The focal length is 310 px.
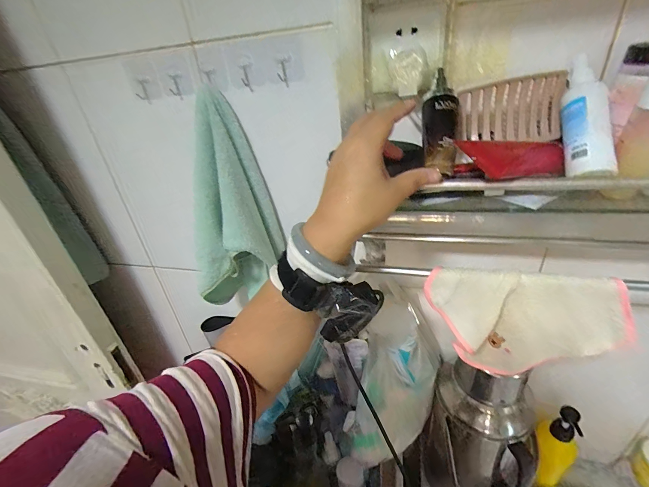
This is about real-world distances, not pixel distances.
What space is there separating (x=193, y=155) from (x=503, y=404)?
27.43 inches

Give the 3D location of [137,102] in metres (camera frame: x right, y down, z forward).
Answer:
(-0.309, -0.233, 0.508)

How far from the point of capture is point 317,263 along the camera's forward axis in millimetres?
295

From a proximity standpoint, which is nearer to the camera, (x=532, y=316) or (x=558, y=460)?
(x=532, y=316)

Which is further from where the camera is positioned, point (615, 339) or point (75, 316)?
point (75, 316)

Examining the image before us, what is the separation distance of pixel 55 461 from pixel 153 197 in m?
0.617

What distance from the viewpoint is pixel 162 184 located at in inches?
26.99

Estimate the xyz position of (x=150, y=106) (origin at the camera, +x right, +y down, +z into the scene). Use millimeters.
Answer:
(-291, -230, 514)

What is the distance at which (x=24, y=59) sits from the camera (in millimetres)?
506

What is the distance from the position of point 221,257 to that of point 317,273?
259 millimetres

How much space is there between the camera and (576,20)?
1.080ft

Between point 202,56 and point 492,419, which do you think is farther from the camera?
point 492,419

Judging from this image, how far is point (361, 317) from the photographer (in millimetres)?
300

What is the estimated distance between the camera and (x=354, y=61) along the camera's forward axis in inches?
15.28

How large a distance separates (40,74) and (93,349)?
0.530 m

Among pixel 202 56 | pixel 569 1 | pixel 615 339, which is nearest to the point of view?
pixel 569 1

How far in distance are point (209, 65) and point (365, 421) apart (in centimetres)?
60.1

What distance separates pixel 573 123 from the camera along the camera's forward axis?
0.304 meters

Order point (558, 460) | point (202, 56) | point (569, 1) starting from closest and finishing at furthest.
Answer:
point (569, 1) → point (202, 56) → point (558, 460)

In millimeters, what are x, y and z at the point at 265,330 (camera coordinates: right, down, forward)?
(-63, 93, 326)

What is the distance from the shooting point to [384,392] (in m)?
0.488

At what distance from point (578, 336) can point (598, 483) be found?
19.83 inches

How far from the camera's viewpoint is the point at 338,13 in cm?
37.4
